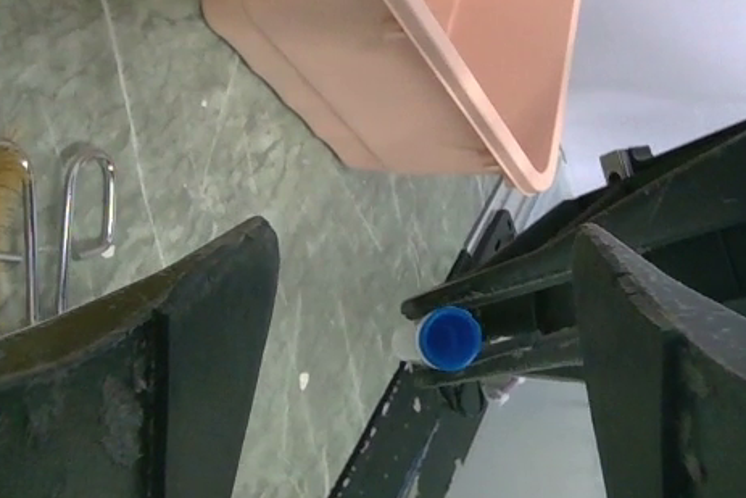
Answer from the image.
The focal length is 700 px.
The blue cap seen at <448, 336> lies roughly 31 mm from the fingertips.
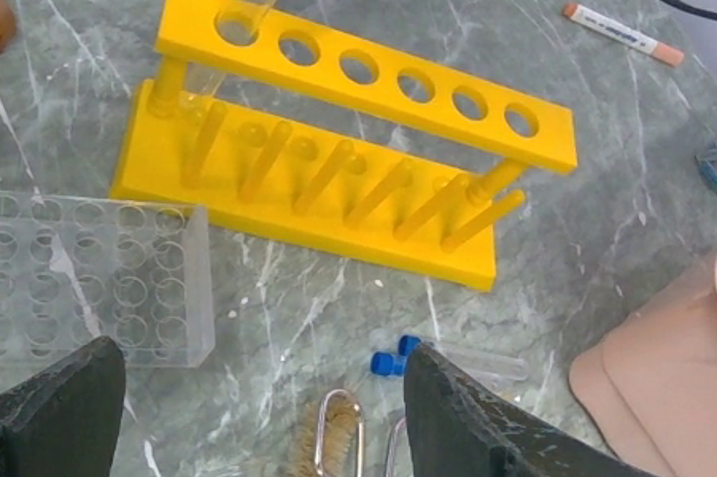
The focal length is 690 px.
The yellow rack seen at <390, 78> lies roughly 235 mm from the fingertips.
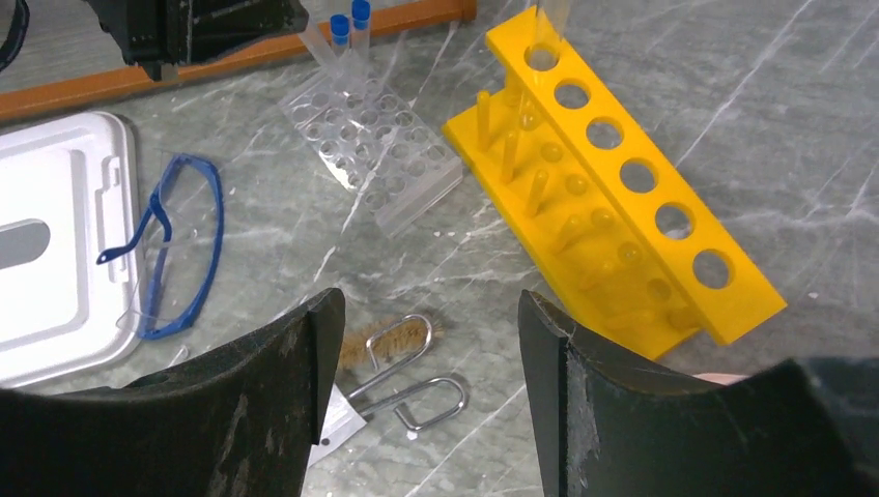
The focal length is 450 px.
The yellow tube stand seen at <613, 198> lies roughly 151 mm from the fingertips.
